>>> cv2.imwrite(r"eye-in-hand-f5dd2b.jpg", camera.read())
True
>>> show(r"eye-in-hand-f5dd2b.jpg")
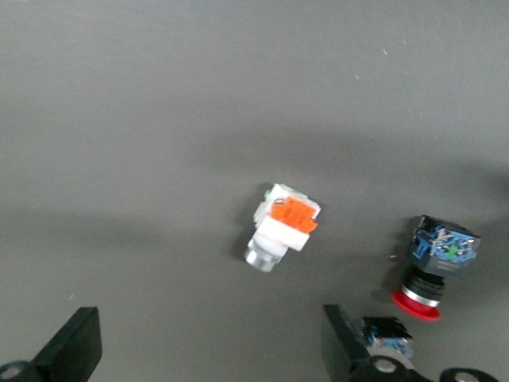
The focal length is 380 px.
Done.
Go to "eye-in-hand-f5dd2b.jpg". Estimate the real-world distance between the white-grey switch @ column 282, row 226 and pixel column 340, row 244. 7.0 centimetres
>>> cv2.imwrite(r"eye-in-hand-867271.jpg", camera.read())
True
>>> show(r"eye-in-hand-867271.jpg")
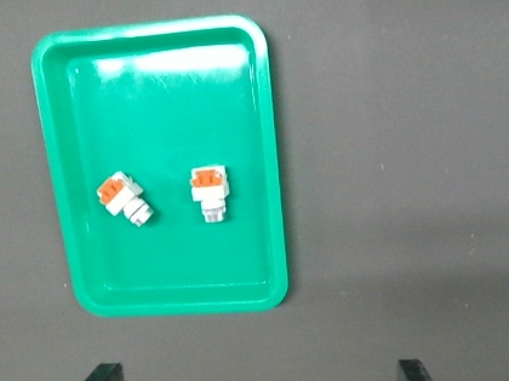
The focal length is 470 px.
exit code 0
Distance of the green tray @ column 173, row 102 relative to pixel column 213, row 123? 5.2 centimetres
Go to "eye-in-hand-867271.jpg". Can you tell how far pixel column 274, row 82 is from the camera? 53.1 centimetres
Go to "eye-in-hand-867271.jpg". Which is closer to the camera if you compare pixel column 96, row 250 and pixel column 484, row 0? pixel column 484, row 0
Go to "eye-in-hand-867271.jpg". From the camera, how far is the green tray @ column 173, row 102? 55.3 centimetres
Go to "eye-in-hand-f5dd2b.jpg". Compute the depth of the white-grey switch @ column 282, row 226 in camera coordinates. 27.2 centimetres
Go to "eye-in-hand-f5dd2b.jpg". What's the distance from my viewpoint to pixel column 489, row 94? 28.6 centimetres
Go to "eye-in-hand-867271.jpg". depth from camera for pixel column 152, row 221 58.3 centimetres
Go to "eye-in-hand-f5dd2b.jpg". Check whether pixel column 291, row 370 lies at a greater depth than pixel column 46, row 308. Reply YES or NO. YES
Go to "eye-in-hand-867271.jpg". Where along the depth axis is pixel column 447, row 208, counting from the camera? 52.2 centimetres
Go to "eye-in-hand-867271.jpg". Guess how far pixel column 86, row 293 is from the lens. 58.5 centimetres
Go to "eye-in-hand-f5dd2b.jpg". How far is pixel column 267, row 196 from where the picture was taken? 29.1 centimetres
